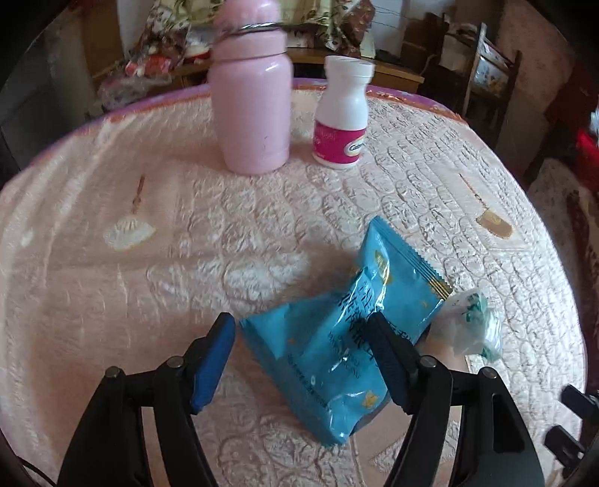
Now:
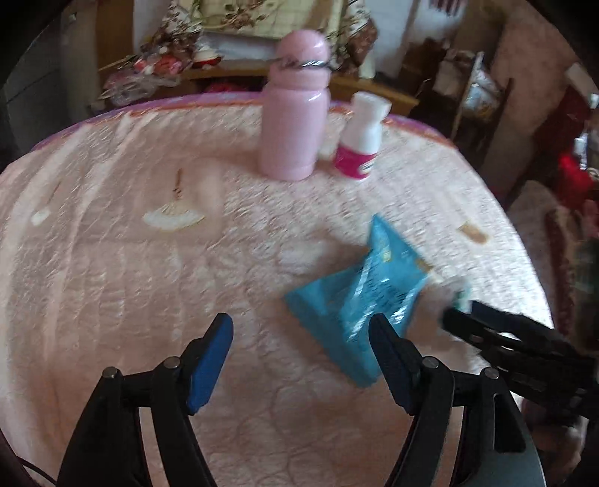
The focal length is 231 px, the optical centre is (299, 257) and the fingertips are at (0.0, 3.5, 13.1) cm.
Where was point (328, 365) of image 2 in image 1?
[286, 419]
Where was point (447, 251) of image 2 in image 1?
[464, 251]
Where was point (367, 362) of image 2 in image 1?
[333, 417]
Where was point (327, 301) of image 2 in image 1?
[289, 337]
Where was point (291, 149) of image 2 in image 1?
[253, 134]
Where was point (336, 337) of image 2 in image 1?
[295, 385]
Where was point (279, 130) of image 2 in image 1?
[233, 112]
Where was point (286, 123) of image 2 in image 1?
[239, 102]
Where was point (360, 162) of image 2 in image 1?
[345, 142]
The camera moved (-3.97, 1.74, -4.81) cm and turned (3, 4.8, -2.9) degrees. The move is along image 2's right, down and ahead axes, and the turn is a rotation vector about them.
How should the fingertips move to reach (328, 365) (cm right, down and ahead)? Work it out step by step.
In image 1: (286, 419)
Lens distortion: too large to triangulate
Depth by eye ~ 14.3 cm
Right of the camera ~ 2.0 cm
Down from the camera ~ 7.3 cm
Offset = (right, down, depth) - fingertips = (2.0, 7.3, 14.3) - (0.0, 3.5, 13.1) = (2.0, 3.8, 1.2) cm
Between the fingers? no
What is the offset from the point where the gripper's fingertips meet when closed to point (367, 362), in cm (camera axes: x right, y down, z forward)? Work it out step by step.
In image 1: (333, 417)
Lens distortion: too large to triangulate
Depth by eye ~ 13.5 cm
Right of the camera ~ 4.5 cm
Down from the camera ~ 6.9 cm
Offset = (right, down, depth) - fingertips = (4.5, 6.9, 13.5) - (0.0, 3.5, 13.1) = (4.5, 3.4, 0.4) cm
Between the fingers? no
